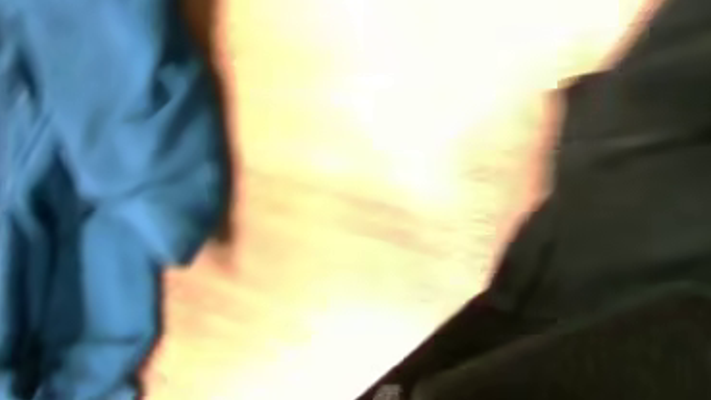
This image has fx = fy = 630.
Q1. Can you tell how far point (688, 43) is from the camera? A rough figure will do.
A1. Around 16cm.

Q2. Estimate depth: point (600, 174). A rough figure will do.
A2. About 18cm from the camera.

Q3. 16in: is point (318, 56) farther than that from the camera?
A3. no

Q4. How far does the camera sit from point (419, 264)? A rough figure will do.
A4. About 25cm.

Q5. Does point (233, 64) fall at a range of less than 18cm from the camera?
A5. no

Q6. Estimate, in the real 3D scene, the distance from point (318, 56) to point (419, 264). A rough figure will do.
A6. Around 10cm, point to point.

